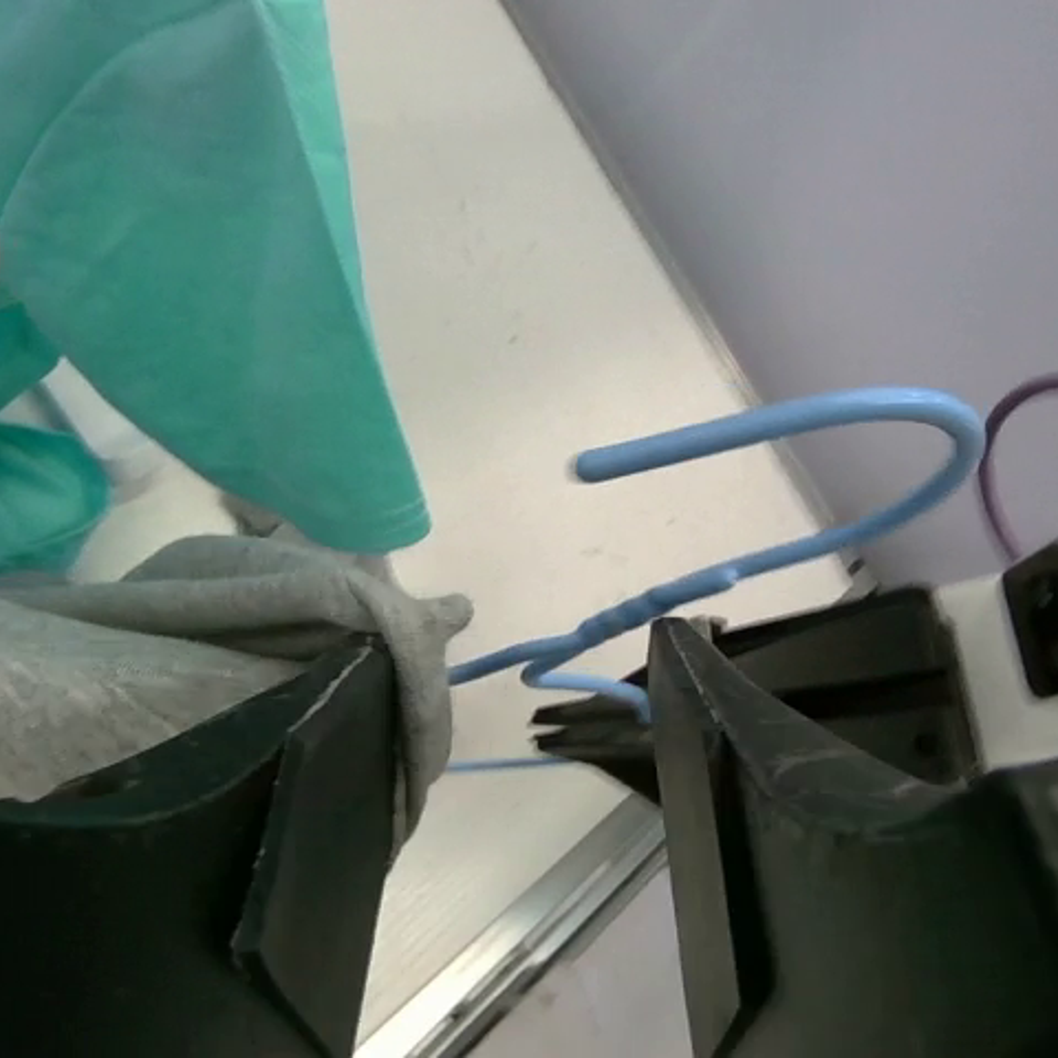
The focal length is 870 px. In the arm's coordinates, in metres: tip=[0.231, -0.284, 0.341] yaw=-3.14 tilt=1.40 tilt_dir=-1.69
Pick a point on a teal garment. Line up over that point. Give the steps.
Teal garment: at (148, 153)
Spot straight below the gripper: (144, 843)
Error right in the image ≈ -0.077 m
Error up in the image ≈ 0.106 m
Image right, in the arm's axes = (cos(yaw), sin(yaw)) = (cos(-3.14), sin(-3.14)) = (-1.000, -0.002)
Image up, in the arm's axes = (-sin(yaw), cos(yaw)) = (0.002, -1.000)
Move = error right * image right + error up * image up = -0.077 * (-1.000, -0.002) + 0.106 * (0.002, -1.000) = (0.077, -0.106) m
Goal = tip + move = (0.231, -0.284) + (0.077, -0.106) = (0.308, -0.390) m
Distance to move = sqrt(0.077^2 + (-0.106)^2) = 0.131 m
Already lined up (within 0.02 m)? 0.131 >= 0.02, so no
